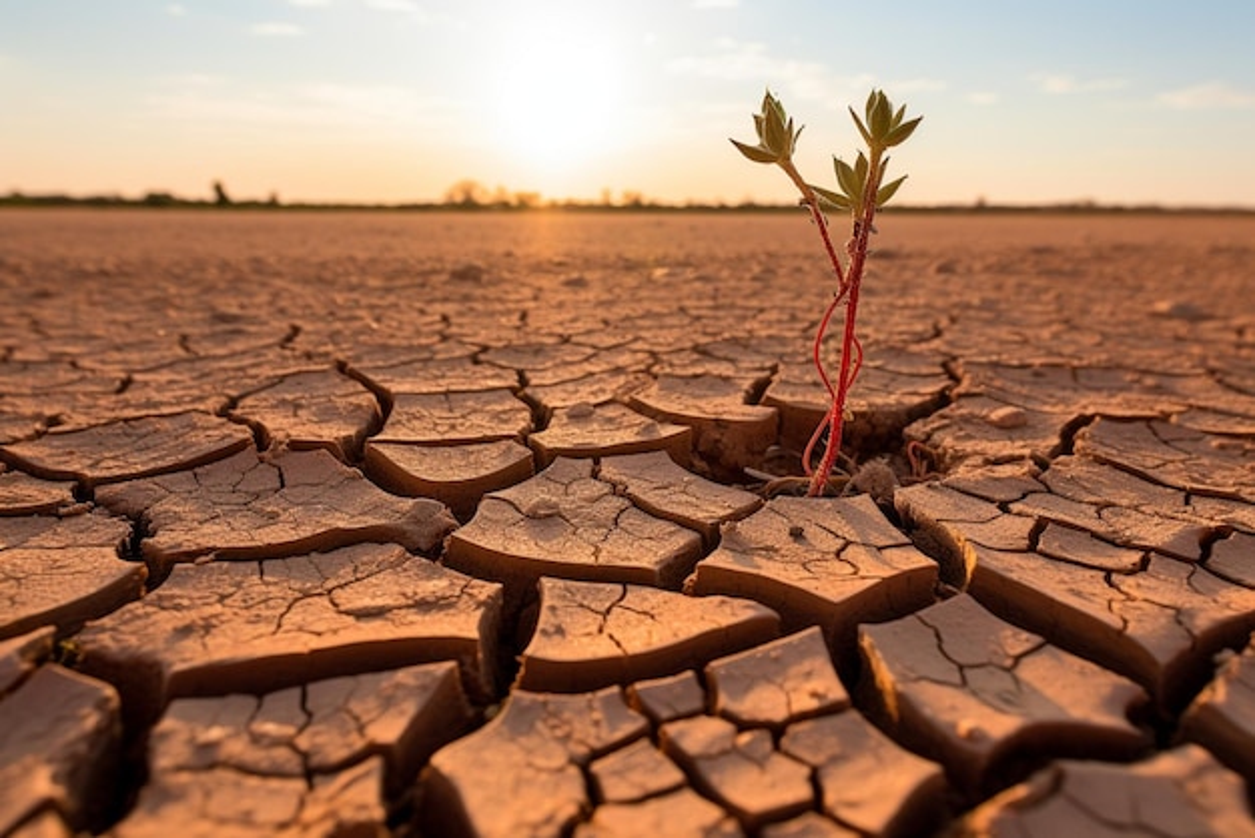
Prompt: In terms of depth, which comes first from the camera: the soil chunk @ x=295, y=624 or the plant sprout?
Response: The soil chunk.

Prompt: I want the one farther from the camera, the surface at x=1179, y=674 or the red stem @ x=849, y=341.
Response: The red stem @ x=849, y=341.

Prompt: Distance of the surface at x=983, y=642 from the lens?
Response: 40.5 centimeters.

